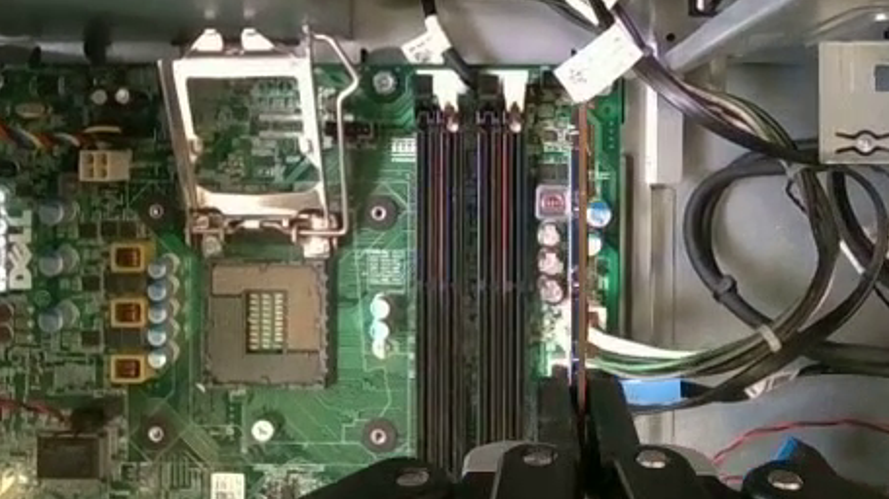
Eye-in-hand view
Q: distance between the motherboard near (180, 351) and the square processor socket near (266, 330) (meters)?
0.030 m

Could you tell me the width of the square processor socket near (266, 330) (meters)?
0.040 m

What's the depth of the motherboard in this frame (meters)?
0.259 m

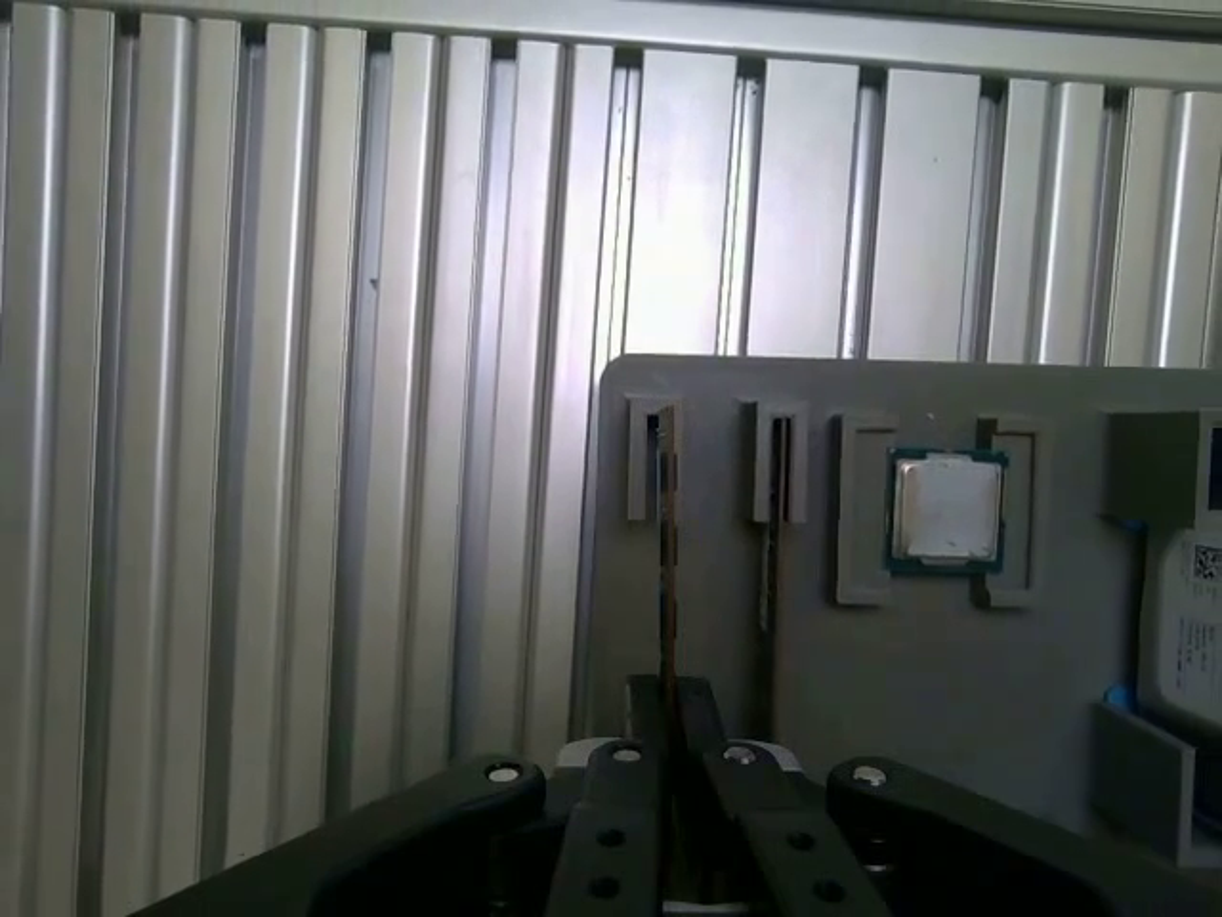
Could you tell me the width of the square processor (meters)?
0.033 m

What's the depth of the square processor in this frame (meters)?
0.223 m

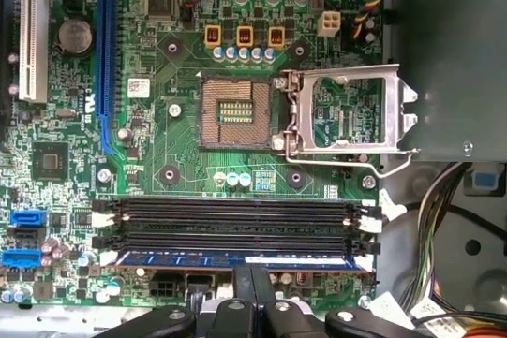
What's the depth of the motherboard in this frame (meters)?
0.221 m

